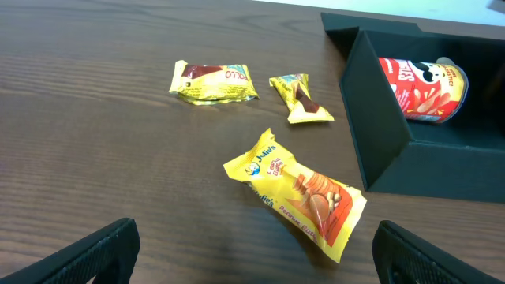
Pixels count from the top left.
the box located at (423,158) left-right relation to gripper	right
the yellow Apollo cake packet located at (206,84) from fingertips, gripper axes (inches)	2.2 left, then 0.1 up, then 8.9 forward
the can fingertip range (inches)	10.8
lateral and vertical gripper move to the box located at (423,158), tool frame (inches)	5.4 right, then 1.2 down
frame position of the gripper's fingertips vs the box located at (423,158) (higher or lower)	lower
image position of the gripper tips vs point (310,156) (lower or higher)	lower
